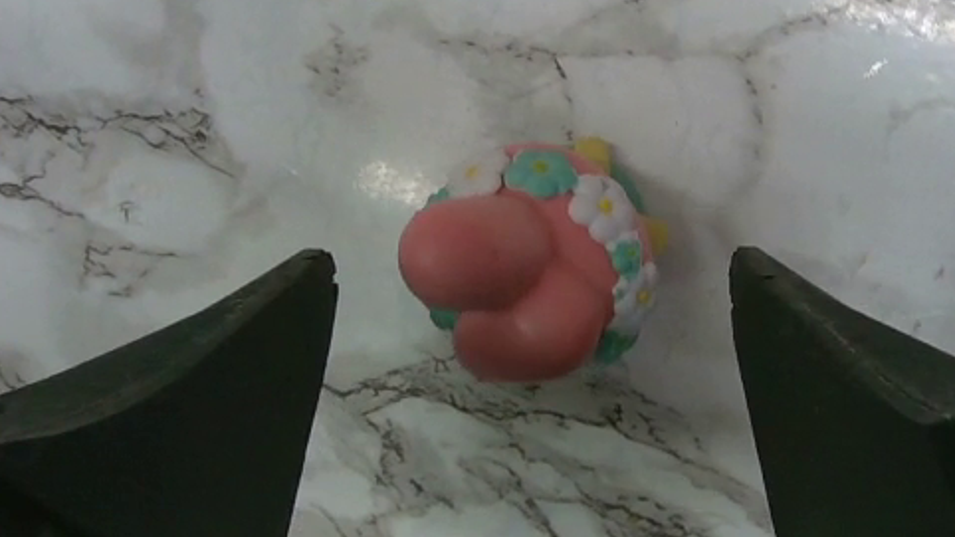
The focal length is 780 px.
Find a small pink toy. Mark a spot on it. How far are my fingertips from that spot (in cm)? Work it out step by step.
Where the fingertips would meet: at (530, 267), depth ≈ 14.9 cm
Small pink toy: at (528, 258), depth ≈ 11.5 cm
Ahead = object depth - fingertip depth = 11.5 - 14.9 = -3.4 cm
Right of the fingertips ≈ 0.1 cm
Down from the fingertips ≈ -0.6 cm
Straight-line distance = √(ahead² + right² + down²) = √((-3.4)² + 0.1² + (-0.6)²) = 3.5 cm
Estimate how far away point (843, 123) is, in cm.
16.6
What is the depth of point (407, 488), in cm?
19.6
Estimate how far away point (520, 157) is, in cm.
13.1
